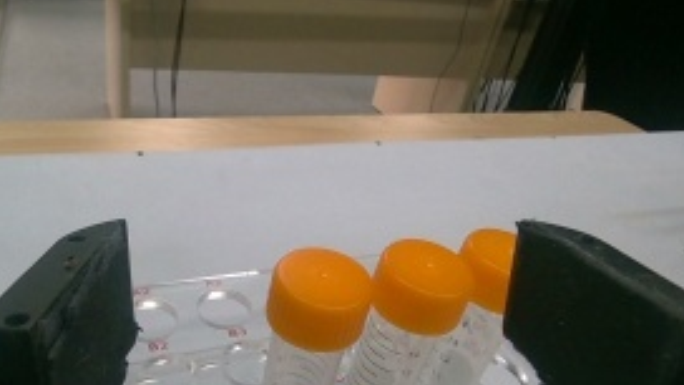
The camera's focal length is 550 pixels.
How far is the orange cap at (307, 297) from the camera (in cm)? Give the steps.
Physical size ≈ 2.0 cm
Opposite edges: (269, 290), (368, 310)
Size in pixels = √((368 - 269)² + (310 - 290)²) = 101 px
Depth = focal length × physical size / size in pixels = 550 × 2.0 / 101 = 10.9 cm
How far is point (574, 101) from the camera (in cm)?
151.3
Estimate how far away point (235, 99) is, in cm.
226.1
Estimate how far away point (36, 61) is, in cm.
240.0
